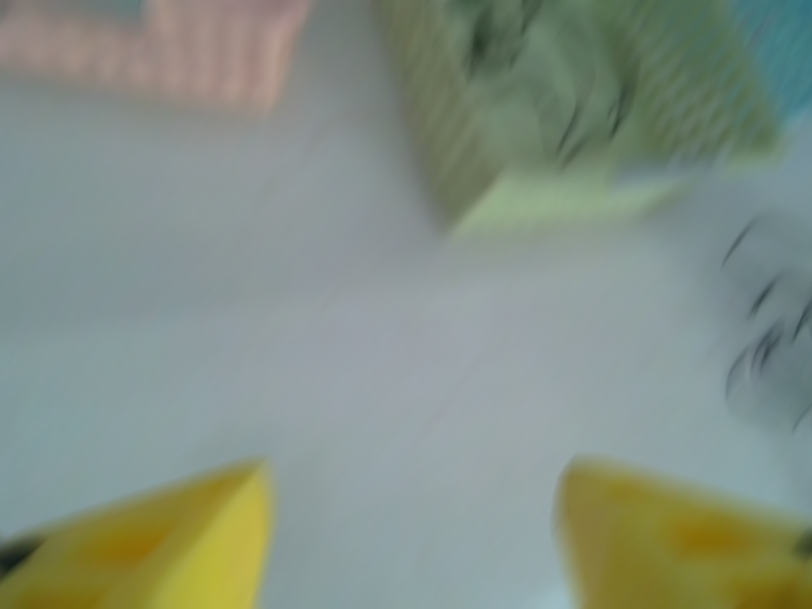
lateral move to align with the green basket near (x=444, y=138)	Right by 0.018 m
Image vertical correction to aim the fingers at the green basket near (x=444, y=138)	Up
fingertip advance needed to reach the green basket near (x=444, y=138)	0.220 m
